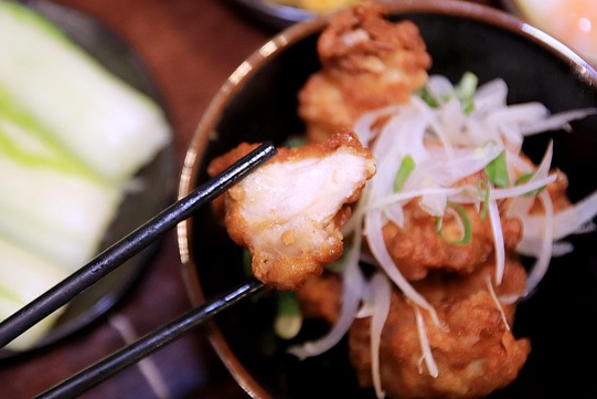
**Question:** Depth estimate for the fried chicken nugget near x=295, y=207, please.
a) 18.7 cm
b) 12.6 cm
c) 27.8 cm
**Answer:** c

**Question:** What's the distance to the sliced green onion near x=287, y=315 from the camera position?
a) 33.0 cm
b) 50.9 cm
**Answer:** a

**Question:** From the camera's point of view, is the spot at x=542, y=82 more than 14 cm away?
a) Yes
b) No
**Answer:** a

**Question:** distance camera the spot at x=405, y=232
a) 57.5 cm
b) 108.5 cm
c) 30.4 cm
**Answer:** c

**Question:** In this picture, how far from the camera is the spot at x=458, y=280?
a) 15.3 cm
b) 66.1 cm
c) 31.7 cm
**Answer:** c

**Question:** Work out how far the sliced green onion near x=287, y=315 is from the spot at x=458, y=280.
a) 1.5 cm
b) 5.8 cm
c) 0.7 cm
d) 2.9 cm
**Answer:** b

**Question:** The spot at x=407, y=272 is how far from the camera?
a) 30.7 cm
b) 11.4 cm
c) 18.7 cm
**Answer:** a

